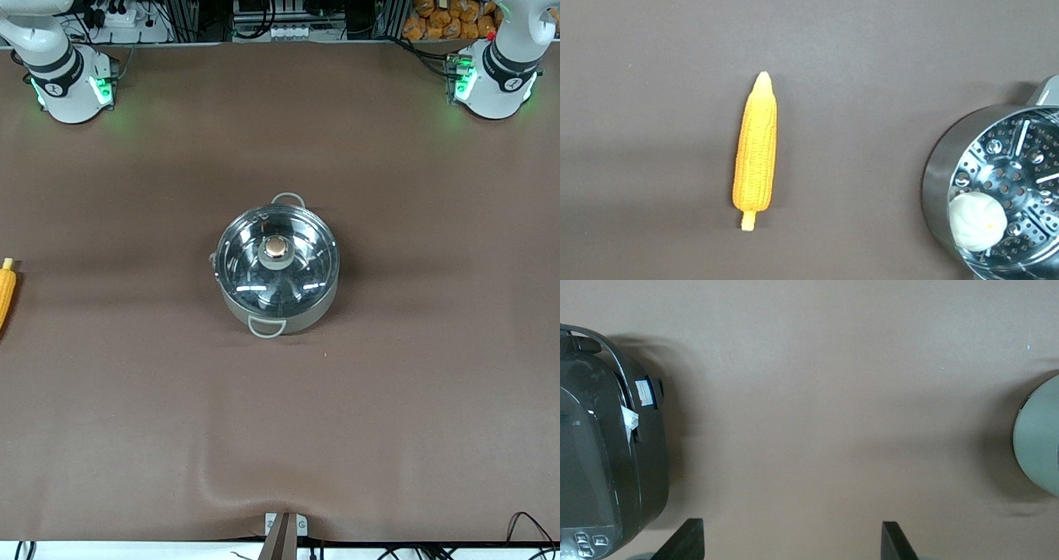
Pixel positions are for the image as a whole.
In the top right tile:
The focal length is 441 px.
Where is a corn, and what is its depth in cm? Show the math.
Pixel: (756, 151)
Opposite edges: (748, 231), (764, 72)
Size in the image = √((764 − 748)² + (231 − 72)²) = 160 px
Physical size ≈ 21.1 cm
Distance from the camera = focal length × physical size / size in the image = 441 × 21.1 / 160 = 58.2 cm
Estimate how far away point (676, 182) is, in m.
0.604
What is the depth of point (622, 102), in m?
0.591
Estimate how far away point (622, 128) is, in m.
0.595
